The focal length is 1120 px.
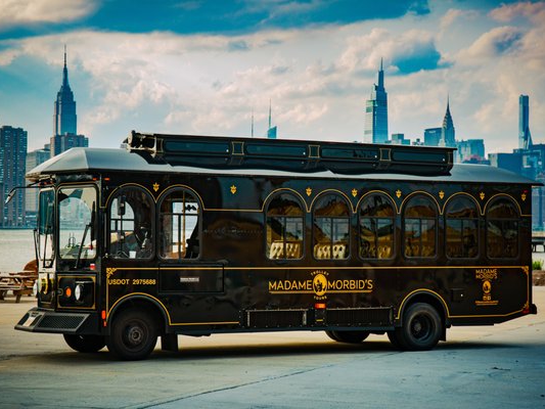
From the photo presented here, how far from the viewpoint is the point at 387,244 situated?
1845 cm

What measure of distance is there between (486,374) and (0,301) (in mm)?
18492

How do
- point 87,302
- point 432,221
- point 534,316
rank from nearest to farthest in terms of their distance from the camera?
point 87,302 < point 432,221 < point 534,316

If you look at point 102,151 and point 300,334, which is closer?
point 102,151

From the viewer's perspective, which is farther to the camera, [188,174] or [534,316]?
[534,316]

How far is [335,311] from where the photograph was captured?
17.8 meters

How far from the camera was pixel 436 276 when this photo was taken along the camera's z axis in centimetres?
1872

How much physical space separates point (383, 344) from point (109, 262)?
593 centimetres

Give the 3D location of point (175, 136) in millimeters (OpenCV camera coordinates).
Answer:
(-1465, -1026, 16940)

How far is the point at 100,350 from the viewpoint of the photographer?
1795 cm

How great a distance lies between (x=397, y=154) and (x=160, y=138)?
14.2ft

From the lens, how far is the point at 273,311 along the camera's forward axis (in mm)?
17235

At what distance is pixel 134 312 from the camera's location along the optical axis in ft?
53.0

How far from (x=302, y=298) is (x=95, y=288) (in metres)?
3.36

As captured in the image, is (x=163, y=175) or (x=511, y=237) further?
(x=511, y=237)

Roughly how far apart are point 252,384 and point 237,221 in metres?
4.10

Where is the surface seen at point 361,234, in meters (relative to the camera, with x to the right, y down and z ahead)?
(1.45, 0.49, 18.23)

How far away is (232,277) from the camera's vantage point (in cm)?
1696

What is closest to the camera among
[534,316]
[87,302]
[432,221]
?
[87,302]

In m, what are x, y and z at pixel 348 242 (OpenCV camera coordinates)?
(1.22, 0.62, 18.08)

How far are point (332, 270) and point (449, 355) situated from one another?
225cm

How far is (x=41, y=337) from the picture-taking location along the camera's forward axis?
65.9 ft

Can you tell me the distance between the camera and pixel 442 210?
62.3 ft
